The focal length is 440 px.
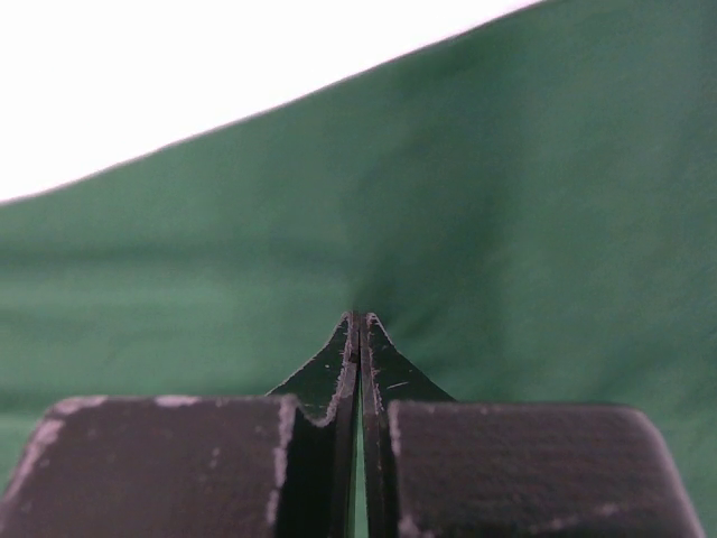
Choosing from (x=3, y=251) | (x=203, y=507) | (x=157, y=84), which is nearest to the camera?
(x=203, y=507)

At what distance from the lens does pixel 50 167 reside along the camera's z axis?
195 millimetres

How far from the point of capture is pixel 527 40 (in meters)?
0.117

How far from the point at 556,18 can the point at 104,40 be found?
16.7cm

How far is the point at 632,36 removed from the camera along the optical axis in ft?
0.364

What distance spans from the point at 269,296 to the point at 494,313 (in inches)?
3.14

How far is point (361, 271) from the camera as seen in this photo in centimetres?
14.7

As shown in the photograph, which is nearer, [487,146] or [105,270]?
[487,146]

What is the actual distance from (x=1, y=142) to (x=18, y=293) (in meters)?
0.075

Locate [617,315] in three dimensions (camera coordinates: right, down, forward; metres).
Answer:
(0.076, 0.013, 0.130)

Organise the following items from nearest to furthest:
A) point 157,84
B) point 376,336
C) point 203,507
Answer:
point 203,507
point 376,336
point 157,84

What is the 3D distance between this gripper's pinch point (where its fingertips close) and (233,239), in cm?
5.5

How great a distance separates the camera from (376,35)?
136 millimetres

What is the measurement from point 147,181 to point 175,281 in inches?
1.55

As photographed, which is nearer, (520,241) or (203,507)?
(203,507)

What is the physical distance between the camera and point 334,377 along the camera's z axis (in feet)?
0.298

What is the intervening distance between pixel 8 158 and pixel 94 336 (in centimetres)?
10.0

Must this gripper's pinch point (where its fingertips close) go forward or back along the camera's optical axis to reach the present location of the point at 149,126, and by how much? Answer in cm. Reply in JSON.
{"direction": "forward", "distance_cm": 2.5}

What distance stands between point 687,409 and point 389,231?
0.107 meters

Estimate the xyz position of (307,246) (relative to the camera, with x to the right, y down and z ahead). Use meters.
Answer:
(-0.019, -0.009, 0.150)

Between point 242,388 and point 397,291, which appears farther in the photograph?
point 242,388

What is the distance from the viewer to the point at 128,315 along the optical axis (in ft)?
0.594

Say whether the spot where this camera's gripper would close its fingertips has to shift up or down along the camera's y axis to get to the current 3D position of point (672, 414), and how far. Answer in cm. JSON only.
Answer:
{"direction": "down", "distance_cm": 2.7}

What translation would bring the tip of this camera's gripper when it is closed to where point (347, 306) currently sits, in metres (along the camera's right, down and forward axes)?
(-0.004, -0.005, 0.004)

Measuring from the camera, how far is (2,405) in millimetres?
214

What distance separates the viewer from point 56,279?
186 millimetres

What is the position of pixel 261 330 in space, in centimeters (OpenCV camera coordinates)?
(-3.9, 2.2, 16.8)
